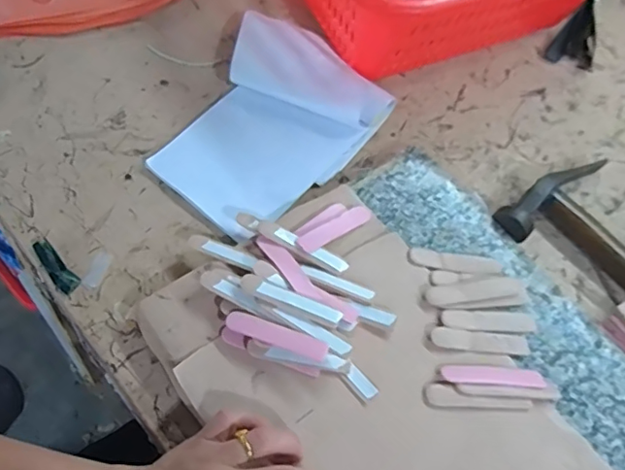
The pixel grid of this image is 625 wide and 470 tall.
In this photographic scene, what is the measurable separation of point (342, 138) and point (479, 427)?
0.271 m

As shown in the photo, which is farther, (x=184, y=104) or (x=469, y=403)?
(x=184, y=104)

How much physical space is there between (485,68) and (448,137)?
0.341 ft

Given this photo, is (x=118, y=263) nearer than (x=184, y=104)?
Yes

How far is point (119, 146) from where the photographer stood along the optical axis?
499 millimetres

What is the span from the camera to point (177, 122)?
525 mm

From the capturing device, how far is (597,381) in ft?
1.512

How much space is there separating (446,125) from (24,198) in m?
0.409

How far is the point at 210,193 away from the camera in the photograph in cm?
49.5

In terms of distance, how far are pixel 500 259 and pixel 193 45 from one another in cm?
36.2

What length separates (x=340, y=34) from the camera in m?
0.556

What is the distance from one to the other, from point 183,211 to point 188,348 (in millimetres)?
133

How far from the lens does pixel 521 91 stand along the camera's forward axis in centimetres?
61.9

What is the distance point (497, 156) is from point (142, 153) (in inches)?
13.37

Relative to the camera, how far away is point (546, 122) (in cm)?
60.7

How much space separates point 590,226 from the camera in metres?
0.535

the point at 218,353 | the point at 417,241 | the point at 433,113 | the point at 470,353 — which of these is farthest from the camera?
the point at 433,113

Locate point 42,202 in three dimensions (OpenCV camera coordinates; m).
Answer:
(-0.237, -0.029, 0.454)

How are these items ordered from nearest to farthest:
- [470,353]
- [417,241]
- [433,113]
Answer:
[470,353], [417,241], [433,113]

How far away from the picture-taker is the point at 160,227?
18.42 inches

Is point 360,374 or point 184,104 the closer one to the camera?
point 360,374

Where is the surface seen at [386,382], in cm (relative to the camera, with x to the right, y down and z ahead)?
(5.2, 10.9, 42.0)

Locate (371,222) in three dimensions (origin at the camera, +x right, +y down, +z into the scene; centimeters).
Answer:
(4.6, -1.0, 48.6)
